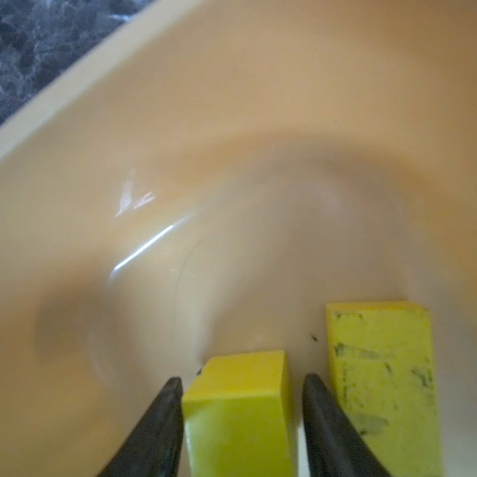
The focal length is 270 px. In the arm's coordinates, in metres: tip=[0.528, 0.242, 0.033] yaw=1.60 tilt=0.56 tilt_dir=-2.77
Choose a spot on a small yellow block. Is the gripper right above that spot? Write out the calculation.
Small yellow block: at (237, 414)
Spot straight below the gripper: (243, 390)
Error right in the image ≈ 0.003 m
Error up in the image ≈ 0.003 m
Image right, in the arm's axes = (cos(yaw), sin(yaw)) = (cos(1.60), sin(1.60)) = (-0.029, 1.000)
Image up, in the arm's axes = (-sin(yaw), cos(yaw)) = (-1.000, -0.029)
Move = error right · image right + error up · image up = 0.003 · (-0.029, 1.000) + 0.003 · (-1.000, -0.029) = (-0.003, 0.003) m
New position = tip + move = (0.528, 0.242) + (-0.003, 0.003) = (0.525, 0.245) m
Length of the move = √((-0.003)² + 0.003²) = 0.004 m
Lined up (within 0.02 m)? 0.004 < 0.02, so yes
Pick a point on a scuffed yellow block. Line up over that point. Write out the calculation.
Scuffed yellow block: at (382, 372)
Spot straight below the gripper: (243, 390)
Error right in the image ≈ 0.045 m
Error up in the image ≈ 0.011 m
Image right, in the arm's axes = (cos(yaw), sin(yaw)) = (cos(1.60), sin(1.60)) = (-0.029, 1.000)
Image up, in the arm's axes = (-sin(yaw), cos(yaw)) = (-1.000, -0.029)
Move = error right · image right + error up · image up = 0.045 · (-0.029, 1.000) + 0.011 · (-1.000, -0.029) = (-0.012, 0.045) m
New position = tip + move = (0.528, 0.242) + (-0.012, 0.045) = (0.516, 0.287) m
Length of the move = √((-0.012)² + 0.045²) = 0.047 m
Lined up already (within 0.02 m)? 0.047 ≥ 0.02, so no
